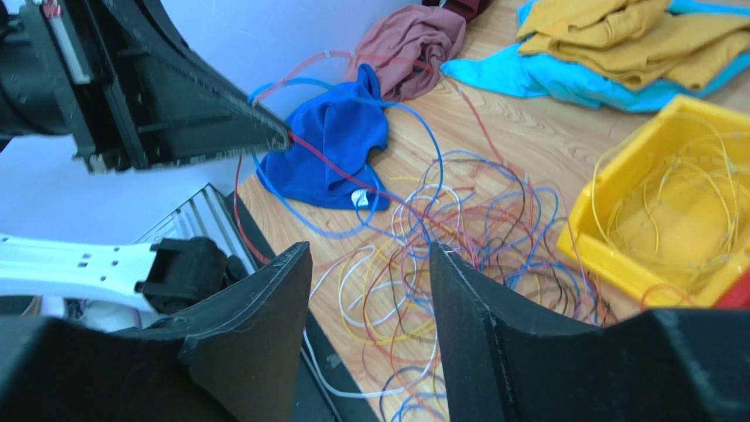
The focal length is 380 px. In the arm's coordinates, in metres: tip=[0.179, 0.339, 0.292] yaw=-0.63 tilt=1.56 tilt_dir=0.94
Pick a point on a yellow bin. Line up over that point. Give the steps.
Yellow bin: pixel (670, 242)
Going straight down, the gripper lands at: (481, 400)
Error right in the image: about 0.203 m
Error up in the image: about 0.119 m
Image right, in the arm's axes = (cos(yaw), sin(yaw)) = (cos(-0.63), sin(-0.63)) = (0.808, -0.589)
Image up, in the arm's axes = (-sin(yaw), cos(yaw)) = (0.589, 0.808)
Move = error right * image right + error up * image up = 0.203 * (0.808, -0.589) + 0.119 * (0.589, 0.808) = (0.234, -0.023) m
Goal = tip + move = (0.179, 0.339) + (0.234, -0.023) = (0.413, 0.316) m
Distance to move = sqrt(0.234^2 + (-0.023)^2) = 0.235 m
Lined up already (within 0.02 m)? 0.235 >= 0.02, so no
